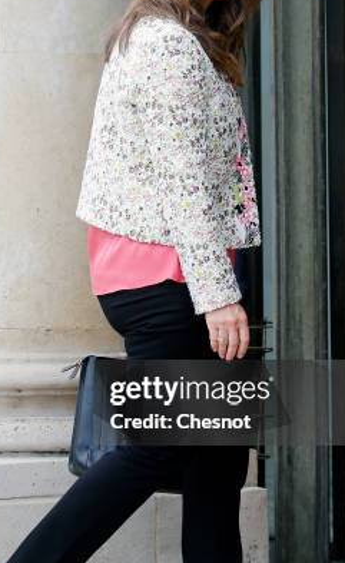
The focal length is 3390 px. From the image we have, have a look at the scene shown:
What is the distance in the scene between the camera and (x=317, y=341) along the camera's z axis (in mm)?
8664

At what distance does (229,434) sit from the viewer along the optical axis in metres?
6.75

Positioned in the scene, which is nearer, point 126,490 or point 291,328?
point 126,490

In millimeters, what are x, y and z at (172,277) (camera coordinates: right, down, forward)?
(0, -8, 6645)

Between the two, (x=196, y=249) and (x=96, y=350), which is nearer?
(x=196, y=249)

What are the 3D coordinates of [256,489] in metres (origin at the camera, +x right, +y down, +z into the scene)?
(0.21, 0.51, 8.30)

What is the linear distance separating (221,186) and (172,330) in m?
0.31

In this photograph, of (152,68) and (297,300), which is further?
(297,300)

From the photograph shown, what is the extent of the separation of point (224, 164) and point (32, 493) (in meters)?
1.26

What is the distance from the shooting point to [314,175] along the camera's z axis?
28.4 feet

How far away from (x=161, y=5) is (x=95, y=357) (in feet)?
2.38

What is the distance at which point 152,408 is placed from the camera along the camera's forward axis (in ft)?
22.1

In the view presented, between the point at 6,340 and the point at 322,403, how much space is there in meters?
1.21

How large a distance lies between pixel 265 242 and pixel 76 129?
47.1 inches

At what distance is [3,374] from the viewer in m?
7.85

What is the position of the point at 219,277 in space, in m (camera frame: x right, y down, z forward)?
(0.09, -0.01, 6.51)

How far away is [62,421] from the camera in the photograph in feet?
26.0

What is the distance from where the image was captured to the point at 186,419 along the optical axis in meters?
6.70

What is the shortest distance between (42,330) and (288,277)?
98 centimetres

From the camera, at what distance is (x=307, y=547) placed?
8718 millimetres

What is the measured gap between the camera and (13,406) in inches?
311
